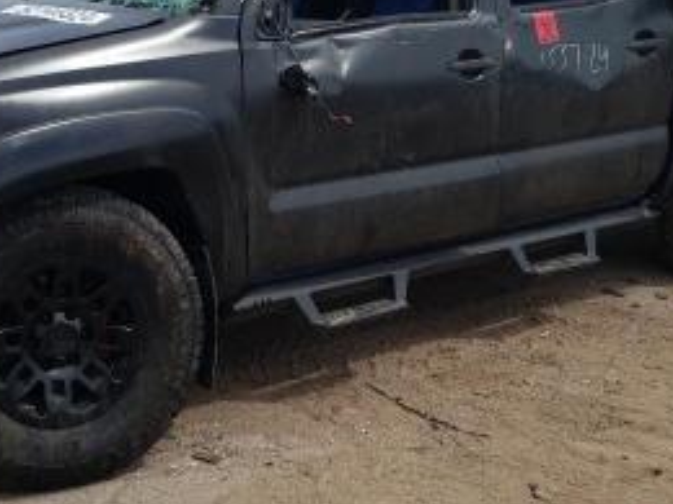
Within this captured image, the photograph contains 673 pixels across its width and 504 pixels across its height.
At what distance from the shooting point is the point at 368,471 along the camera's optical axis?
4.20 meters

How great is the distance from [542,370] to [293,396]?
0.96 metres

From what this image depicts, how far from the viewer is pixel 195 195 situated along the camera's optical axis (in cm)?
417

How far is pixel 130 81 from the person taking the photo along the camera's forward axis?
13.1 feet

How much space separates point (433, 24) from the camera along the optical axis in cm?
480

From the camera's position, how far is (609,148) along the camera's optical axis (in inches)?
217

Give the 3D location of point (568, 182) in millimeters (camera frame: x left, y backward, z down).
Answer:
(-897, -5358, -273)

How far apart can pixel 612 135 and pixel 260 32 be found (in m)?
1.82

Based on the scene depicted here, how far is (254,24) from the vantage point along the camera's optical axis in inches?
169

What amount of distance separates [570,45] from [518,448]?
166 cm

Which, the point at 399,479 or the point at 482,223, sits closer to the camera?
the point at 399,479

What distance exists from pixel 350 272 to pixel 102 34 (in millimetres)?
1221

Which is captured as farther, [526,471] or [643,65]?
[643,65]

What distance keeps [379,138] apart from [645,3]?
161 cm

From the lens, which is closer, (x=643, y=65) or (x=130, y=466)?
(x=130, y=466)

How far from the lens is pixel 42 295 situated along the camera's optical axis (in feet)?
12.7

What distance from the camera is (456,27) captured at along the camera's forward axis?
4.85m

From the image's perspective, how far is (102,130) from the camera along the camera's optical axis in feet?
12.7

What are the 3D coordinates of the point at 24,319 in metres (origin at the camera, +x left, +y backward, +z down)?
(0.88, -3.86, 0.19)

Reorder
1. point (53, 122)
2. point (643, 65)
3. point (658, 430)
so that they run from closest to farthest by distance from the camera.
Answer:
point (53, 122)
point (658, 430)
point (643, 65)

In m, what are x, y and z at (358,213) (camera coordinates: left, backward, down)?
(-0.07, -4.64, -0.13)

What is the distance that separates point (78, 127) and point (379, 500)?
1368 mm

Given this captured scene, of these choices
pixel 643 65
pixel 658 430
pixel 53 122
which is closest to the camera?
pixel 53 122
